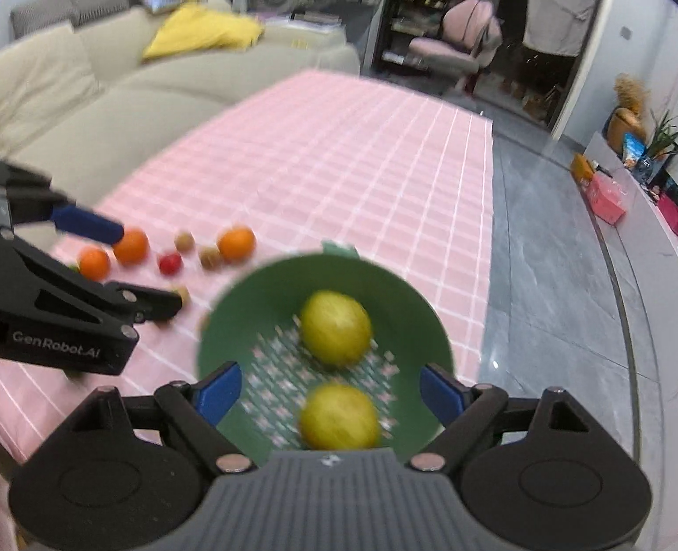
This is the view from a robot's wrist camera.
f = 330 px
Query: Pixel column 194, row 71: less than 400 millimeters from camera?
a: No b: Yes
Result: a: No
Query: How far is pixel column 194, row 71 located from pixel column 350, row 13?
a: 1825 millimeters b: 1201 millimeters c: 2774 millimeters
Result: a: 1825 millimeters
Query: Determine the distance from pixel column 83, row 232 to pixel column 528, row 206.
a: 961 millimeters b: 2700 millimeters c: 4524 millimeters d: 1611 millimeters
Result: d: 1611 millimeters
Query: Tell me the distance from the viewpoint to pixel column 83, row 232.
a: 54 millimeters b: 159 millimeters c: 78 millimeters d: 111 millimeters
Result: b: 159 millimeters
Query: Pixel column 528, row 206 or pixel column 297, row 383, which one's closer?
a: pixel column 297, row 383 b: pixel column 528, row 206
Result: a: pixel column 297, row 383
Query: Taking depth into account, what's the distance between pixel column 221, row 378 and pixel column 297, row 383?
a: 122 millimeters b: 198 millimeters
Result: b: 198 millimeters
